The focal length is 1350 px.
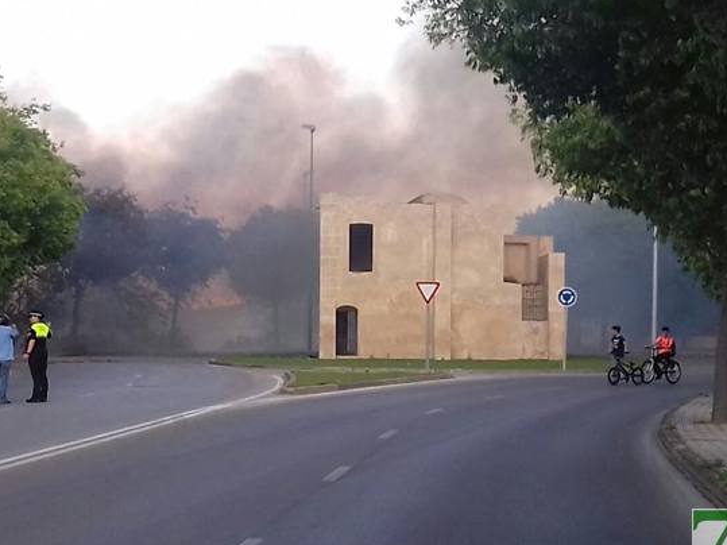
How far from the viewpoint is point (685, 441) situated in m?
18.5

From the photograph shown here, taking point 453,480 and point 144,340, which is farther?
point 144,340

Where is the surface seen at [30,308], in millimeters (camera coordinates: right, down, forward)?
(-16653, 1788, 67721)

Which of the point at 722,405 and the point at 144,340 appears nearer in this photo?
the point at 722,405

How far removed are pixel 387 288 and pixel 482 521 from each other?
4750 centimetres

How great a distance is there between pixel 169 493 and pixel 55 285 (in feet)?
188

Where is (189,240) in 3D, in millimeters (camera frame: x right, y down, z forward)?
(-9317, -1697, 72456)

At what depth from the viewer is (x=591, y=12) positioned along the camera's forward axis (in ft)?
46.6

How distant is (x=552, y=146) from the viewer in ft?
71.1

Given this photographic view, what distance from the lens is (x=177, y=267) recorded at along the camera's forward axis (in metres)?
71.3

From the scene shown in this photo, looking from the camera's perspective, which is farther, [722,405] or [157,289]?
[157,289]

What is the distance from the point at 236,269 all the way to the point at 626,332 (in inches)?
832

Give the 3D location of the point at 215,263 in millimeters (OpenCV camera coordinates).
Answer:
(-7890, -465, 71930)

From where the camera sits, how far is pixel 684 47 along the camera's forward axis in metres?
14.1

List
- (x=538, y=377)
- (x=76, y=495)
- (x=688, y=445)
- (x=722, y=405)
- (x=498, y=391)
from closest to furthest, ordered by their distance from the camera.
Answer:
(x=76, y=495) < (x=688, y=445) < (x=722, y=405) < (x=498, y=391) < (x=538, y=377)

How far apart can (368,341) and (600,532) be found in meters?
48.0

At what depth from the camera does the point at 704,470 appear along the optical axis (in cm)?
1457

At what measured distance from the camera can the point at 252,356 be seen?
6337cm

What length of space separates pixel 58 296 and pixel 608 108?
187 ft

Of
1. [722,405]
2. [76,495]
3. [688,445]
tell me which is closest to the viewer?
[76,495]

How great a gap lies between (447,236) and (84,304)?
69.4 feet

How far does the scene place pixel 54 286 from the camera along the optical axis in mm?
68777

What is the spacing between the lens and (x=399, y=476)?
14803 millimetres
